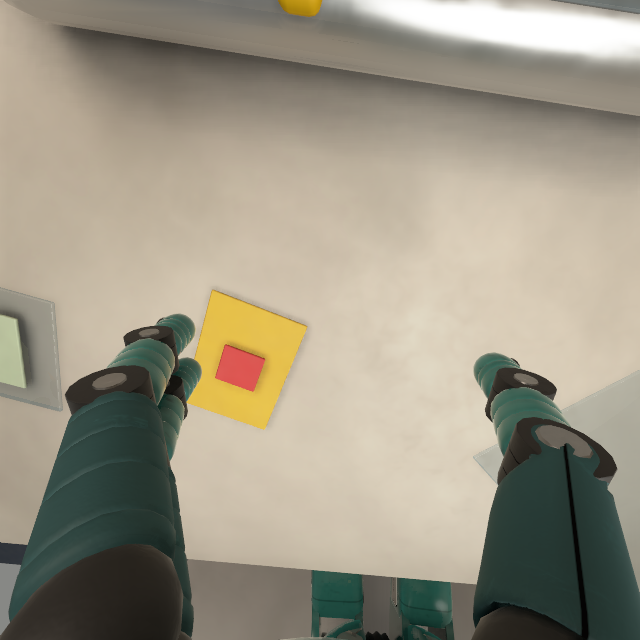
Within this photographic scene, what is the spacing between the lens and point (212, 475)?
0.316 metres

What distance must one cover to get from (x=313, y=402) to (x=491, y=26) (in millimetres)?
281

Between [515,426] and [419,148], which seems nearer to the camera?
[515,426]

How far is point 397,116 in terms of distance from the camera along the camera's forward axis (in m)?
0.183

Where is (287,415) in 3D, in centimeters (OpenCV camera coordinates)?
(-3.4, 10.0, 27.9)

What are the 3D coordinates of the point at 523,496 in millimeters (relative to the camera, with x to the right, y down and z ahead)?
(43, 37, 56)

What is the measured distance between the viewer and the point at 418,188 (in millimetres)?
198

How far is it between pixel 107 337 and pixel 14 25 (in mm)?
227

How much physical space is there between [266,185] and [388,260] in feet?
0.367

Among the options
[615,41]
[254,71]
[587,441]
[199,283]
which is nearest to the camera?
[587,441]

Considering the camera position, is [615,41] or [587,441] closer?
[587,441]

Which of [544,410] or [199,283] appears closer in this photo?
[544,410]

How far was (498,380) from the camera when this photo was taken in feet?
0.328

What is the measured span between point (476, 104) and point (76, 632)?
0.876 ft

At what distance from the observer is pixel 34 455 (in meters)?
0.320

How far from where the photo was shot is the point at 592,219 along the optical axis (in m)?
0.200

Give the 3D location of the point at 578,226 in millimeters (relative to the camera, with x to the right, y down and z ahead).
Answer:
(196, -71, 202)

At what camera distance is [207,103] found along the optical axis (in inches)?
7.34

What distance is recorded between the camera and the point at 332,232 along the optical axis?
212 millimetres

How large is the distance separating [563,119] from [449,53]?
0.346 ft

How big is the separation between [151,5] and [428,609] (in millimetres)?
910

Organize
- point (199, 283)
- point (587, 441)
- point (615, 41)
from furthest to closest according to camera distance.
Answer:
point (199, 283)
point (615, 41)
point (587, 441)

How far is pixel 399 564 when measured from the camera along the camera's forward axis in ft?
1.172
